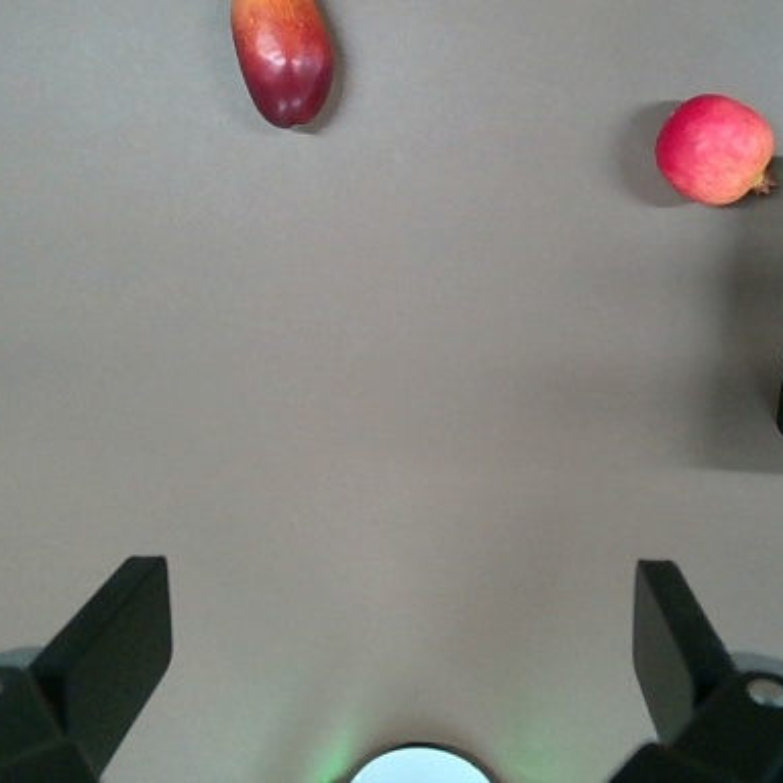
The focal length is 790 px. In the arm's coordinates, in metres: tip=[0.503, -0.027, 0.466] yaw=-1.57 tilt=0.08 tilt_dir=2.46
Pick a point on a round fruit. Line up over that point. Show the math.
Round fruit: at (714, 141)
Going straight down, the gripper lands at: (469, 290)
Offset right in the image ≈ 0.169 m
Offset up in the image ≈ 0.110 m
Image right, in the arm's axes = (cos(yaw), sin(yaw)) = (cos(-1.57), sin(-1.57)) = (0.001, -1.000)
Image up, in the arm's axes = (-sin(yaw), cos(yaw)) = (1.000, 0.001)
Move = offset right × image right + offset up × image up = 0.169 × (0.001, -1.000) + 0.110 × (1.000, 0.001) = (0.110, -0.169) m
Target = tip + move = (0.503, -0.027) + (0.110, -0.169) = (0.613, -0.196) m
Length of the move = √(0.110² + (-0.169)²) = 0.202 m
Already lined up (within 0.02 m)? 0.202 ≥ 0.02, so no
